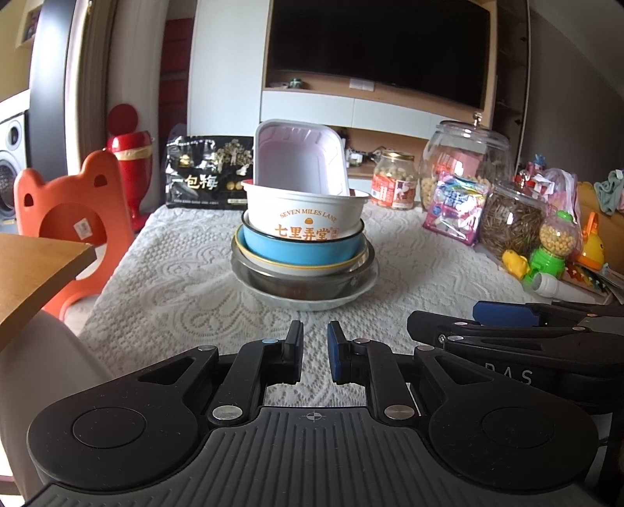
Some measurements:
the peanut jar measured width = 118 mm
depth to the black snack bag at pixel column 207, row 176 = 586 mm
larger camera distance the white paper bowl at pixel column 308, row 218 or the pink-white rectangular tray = the pink-white rectangular tray
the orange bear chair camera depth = 518 mm
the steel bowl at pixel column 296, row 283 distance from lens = 286 mm
